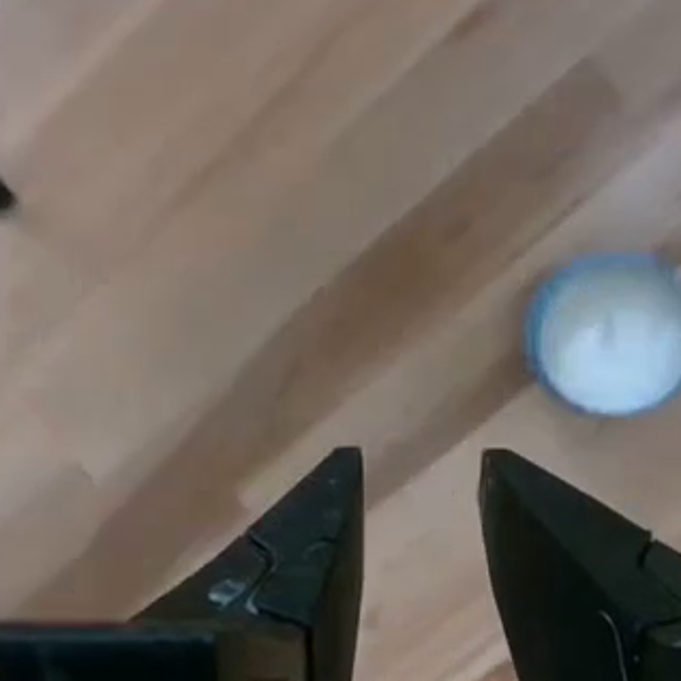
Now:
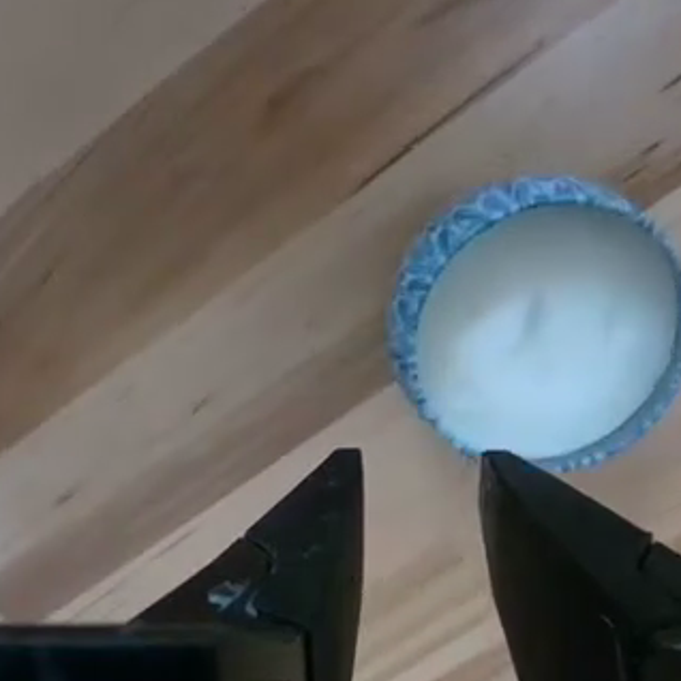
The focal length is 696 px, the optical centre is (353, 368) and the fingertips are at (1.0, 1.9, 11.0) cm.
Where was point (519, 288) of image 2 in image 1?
[596, 317]
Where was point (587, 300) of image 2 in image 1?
[638, 321]
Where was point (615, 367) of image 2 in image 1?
[660, 360]
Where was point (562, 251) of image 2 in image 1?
[619, 295]
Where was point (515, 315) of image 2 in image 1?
[596, 332]
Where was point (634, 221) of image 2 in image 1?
[657, 273]
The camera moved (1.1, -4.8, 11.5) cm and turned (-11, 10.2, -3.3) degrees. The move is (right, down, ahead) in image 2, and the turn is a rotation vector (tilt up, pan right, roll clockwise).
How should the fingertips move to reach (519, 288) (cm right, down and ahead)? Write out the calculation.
Match in image 1: (596, 317)
Lens distortion: small
Corrected for the turn = (596, 317) rotated by (11, -10.2, 3.3) degrees = (475, 195)
Parallax in y = 195 - 288 = -93 px
Pixels from centre = 195 - 368 = -173 px
Depth = (focal length * move down - pixels from centre * move ahead) / parallax = (696 * (-4.8) - (-173) * 11.5) / (-93) = (-3340.8 - (-1989.5)) / (-93) = -1351.3 / (-93) = 14.5 cm
Right of the camera = (x - centre x) * depth / focal length = (519 - 353) * 14.5 / 696 = 3.5 cm
Down from the camera = (y - centre y) * depth / focal length = (288 - 368) * 14.5 / 696 = -1.7 cm
Offset = (right, down, depth) - fingertips = (3.5, -1.7, 14.5) - (1.0, 1.9, 11.0) = (2.5, -3.6, 3.5) cm
Would closing now pinch that exact spot? no
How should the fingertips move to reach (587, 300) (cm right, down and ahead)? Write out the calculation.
Match in image 1: (638, 321)
Lens distortion: small
Corrected for the turn = (638, 321) rotated by (11, -10.2, 3.3) degrees = (513, 202)
Parallax in y = 202 - 300 = -98 px
Pixels from centre = 202 - 368 = -166 px
Depth = (focal length * move down - pixels from centre * move ahead) / parallax = (696 * (-4.8) - (-166) * 11.5) / (-98) = (-3340.8 - (-1909)) / (-98) = -1431.8 / (-98) = 14.6 cm
Right of the camera = (x - centre x) * depth / focal length = (587 - 353) * 14.6 / 696 = 4.9 cm
Down from the camera = (y - centre y) * depth / focal length = (300 - 368) * 14.6 / 696 = -1.4 cm
Offset = (right, down, depth) - fingertips = (4.9, -1.4, 14.6) - (1.0, 1.9, 11.0) = (3.9, -3.3, 3.6) cm
Would closing now pinch that exact spot? no
